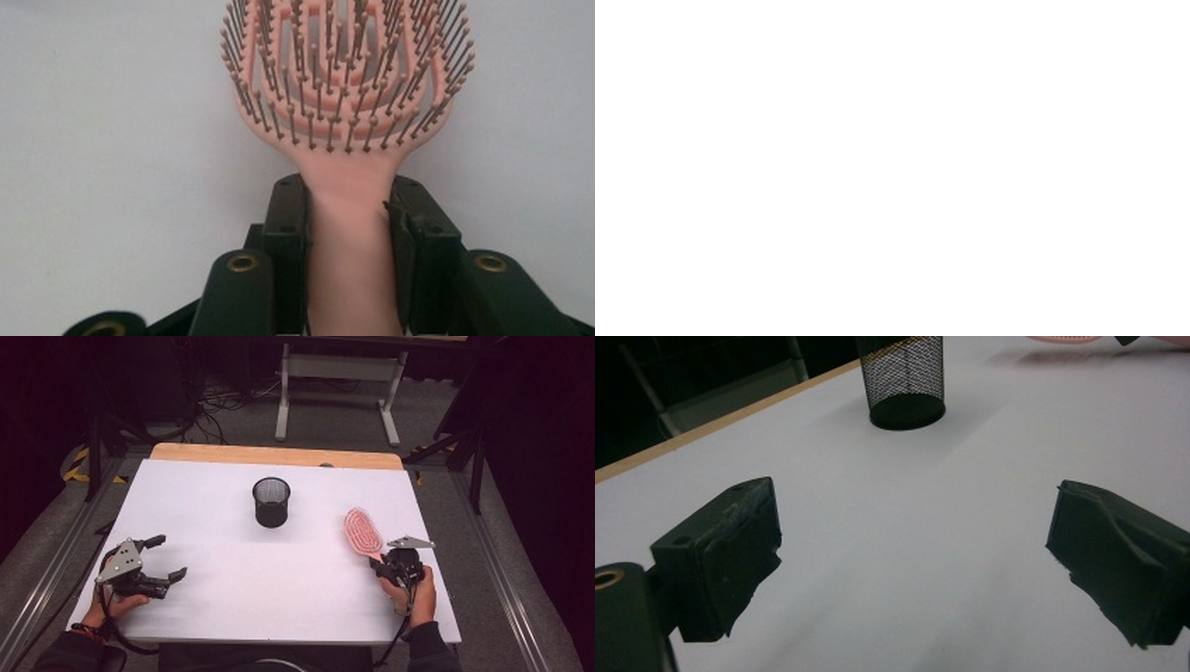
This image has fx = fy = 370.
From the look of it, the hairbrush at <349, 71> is 4 in from the camera.
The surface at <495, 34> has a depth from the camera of 7 in.
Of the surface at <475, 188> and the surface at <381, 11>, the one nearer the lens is the surface at <381, 11>.
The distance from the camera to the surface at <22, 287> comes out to 5 in.
